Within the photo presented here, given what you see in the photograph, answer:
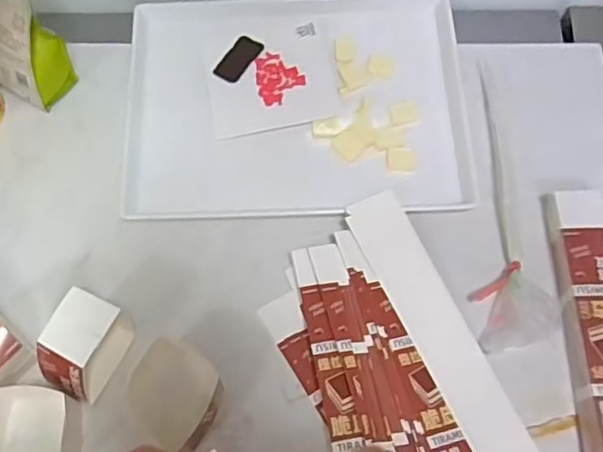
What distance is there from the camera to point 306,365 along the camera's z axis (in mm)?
648

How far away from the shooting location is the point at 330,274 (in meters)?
0.674

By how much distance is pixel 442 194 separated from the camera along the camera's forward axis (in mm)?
737

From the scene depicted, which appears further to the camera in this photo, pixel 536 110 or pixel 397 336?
pixel 536 110

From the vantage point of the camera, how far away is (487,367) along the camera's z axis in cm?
65.7

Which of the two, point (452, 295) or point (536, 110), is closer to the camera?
point (452, 295)

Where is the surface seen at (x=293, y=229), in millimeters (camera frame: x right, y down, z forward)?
(-12, 7, 726)

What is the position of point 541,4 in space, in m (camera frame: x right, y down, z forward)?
(0.319, -0.294, 0.883)

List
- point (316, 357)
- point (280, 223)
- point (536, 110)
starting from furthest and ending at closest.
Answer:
point (536, 110) → point (280, 223) → point (316, 357)

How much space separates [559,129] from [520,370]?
32.8 cm

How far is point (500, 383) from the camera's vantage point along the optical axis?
65.1 centimetres

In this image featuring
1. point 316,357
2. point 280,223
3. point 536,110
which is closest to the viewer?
point 316,357

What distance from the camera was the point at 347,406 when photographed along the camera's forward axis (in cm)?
61.0

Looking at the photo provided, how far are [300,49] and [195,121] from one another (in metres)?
0.171

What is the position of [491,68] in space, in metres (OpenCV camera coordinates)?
(0.242, -0.199, 0.829)

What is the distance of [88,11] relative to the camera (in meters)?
0.863

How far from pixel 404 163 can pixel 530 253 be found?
179 millimetres

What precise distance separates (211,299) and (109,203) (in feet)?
0.599

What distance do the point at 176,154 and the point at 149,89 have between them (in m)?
0.100

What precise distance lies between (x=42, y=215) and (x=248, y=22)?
38.0 cm

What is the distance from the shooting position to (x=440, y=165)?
2.488 feet

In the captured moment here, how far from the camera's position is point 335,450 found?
0.591 m

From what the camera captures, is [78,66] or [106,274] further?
[78,66]
